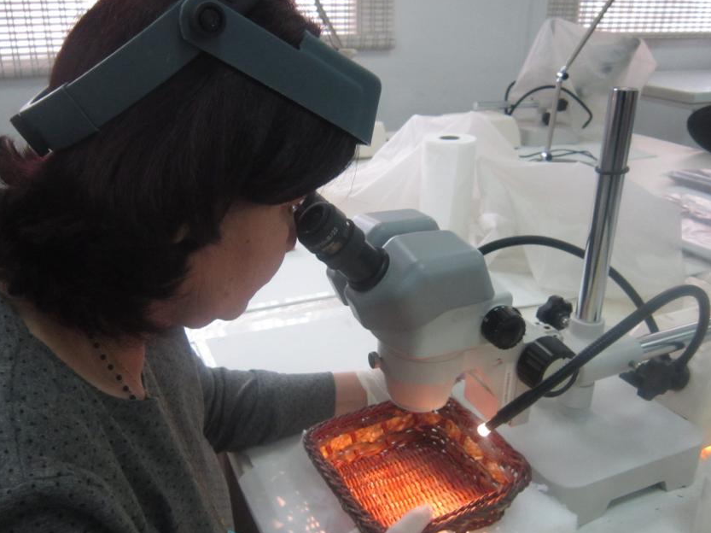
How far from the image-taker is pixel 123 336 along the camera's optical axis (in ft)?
2.00

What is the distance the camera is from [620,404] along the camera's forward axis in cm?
92

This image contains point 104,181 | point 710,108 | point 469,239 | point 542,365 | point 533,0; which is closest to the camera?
point 104,181

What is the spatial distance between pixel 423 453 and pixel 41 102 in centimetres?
63

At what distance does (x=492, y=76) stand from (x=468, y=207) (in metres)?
1.75

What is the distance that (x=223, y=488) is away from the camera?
0.82m

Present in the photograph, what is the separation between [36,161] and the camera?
0.54 m

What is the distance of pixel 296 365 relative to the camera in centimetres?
111

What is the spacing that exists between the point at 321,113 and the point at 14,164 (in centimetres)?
28

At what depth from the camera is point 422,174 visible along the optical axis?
4.82 feet

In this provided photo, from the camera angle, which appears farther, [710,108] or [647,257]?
[710,108]

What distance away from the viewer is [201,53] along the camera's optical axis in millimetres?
475

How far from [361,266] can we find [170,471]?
0.29m

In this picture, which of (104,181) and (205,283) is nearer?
(104,181)

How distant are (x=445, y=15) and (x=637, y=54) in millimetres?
855

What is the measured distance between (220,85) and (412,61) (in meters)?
2.44

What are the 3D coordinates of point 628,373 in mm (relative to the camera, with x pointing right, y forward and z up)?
(379, 898, -149)

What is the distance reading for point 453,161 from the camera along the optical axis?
1.38 m

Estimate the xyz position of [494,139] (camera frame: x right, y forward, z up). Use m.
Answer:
(0.34, 1.60, 0.31)

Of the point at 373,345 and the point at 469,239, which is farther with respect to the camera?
the point at 469,239

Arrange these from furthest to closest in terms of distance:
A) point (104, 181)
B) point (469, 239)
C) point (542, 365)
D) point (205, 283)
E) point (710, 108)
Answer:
point (710, 108), point (469, 239), point (542, 365), point (205, 283), point (104, 181)

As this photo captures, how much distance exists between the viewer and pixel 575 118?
2.40 meters

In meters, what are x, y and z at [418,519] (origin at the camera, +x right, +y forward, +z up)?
(0.07, 0.67, -0.27)
